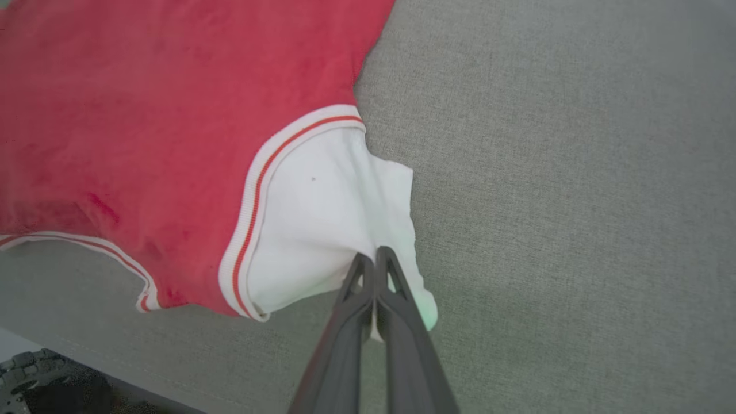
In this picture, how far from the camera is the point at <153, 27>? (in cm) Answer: 20.4 cm
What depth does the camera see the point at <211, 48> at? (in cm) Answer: 19.9 cm
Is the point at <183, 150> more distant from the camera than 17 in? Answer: no
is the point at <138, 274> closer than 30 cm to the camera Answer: yes
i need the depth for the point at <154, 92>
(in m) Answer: 0.189 m
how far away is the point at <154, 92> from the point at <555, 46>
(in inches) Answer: 12.1 in
